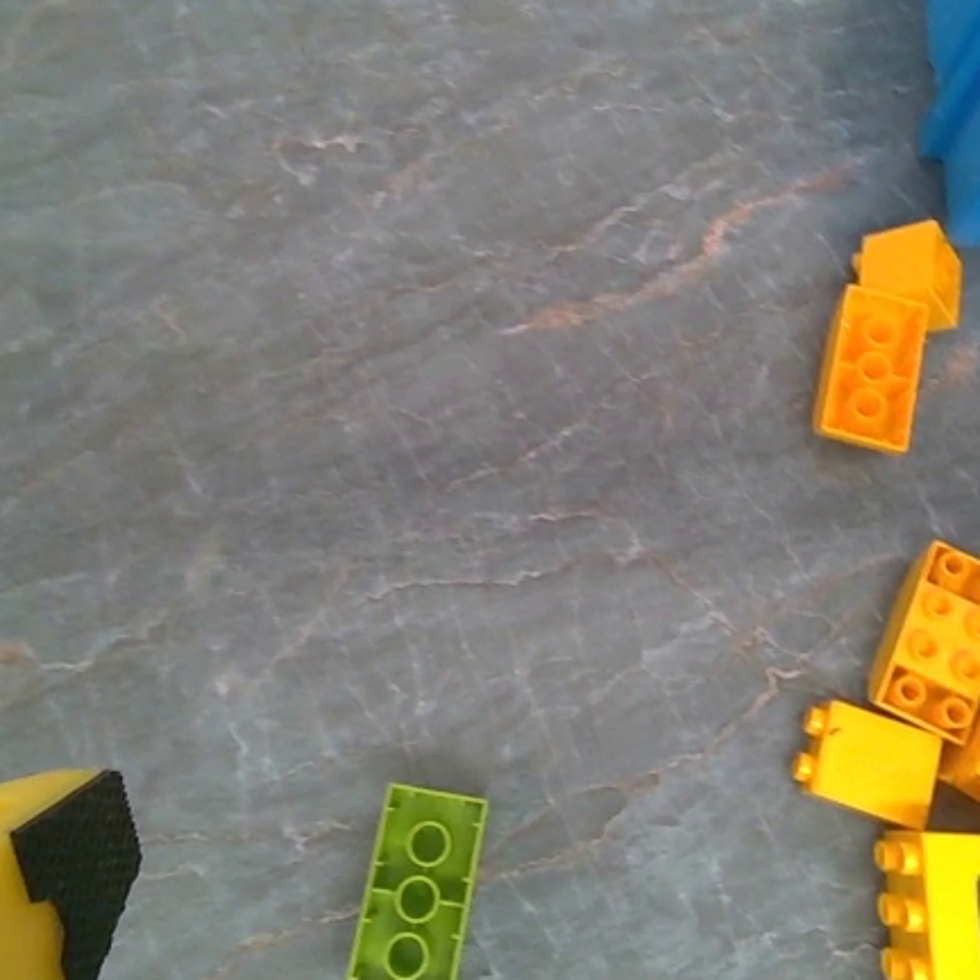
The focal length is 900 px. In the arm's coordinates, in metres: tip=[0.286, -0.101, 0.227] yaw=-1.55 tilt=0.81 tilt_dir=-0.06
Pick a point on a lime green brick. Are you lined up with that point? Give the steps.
Lime green brick: pixel (432, 833)
Spot straight below the gripper: (519, 816)
Gap right in the image ≈ -0.028 m
Gap up in the image ≈ -0.004 m
Image right, in the arm's axes = (cos(yaw), sin(yaw)) = (cos(-1.55), sin(-1.55)) = (0.021, -1.000)
Image up, in the arm's axes = (-sin(yaw), cos(yaw)) = (1.000, 0.021)
Move = gap right * image right + gap up * image up = -0.028 * (0.021, -1.000) + (-0.004) * (1.000, 0.021) = (-0.005, 0.028) m
Goal = tip + move = (0.286, -0.101) + (-0.005, 0.028) = (0.281, -0.073) m
Distance to move = sqrt((-0.005)^2 + 0.028^2) = 0.028 m
Lined up (within 0.02 m)? 0.028 >= 0.02, so no
